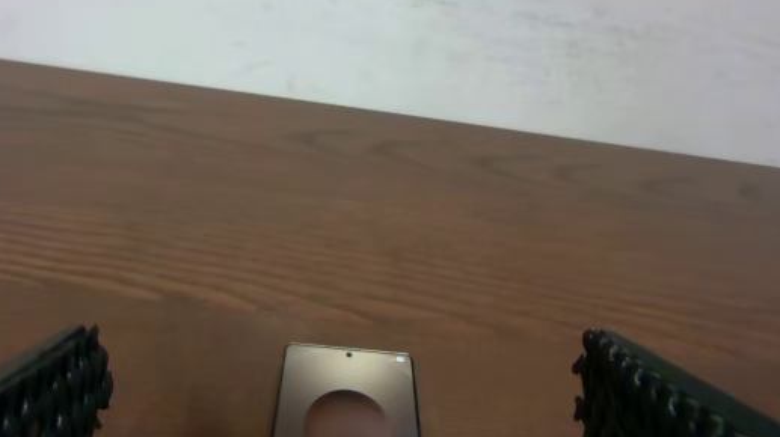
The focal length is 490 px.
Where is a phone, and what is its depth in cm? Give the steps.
Pixel: (346, 410)
Endpoints: (278, 398), (415, 398)
Size in pixels = 415 − 278 = 137 px
Physical size ≈ 7.7 cm
Distance from the camera = focal length × physical size / size in pixels = 490 × 7.7 / 137 = 27.5 cm
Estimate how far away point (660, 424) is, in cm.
7.2
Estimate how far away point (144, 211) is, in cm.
38.7
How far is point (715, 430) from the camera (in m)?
0.061
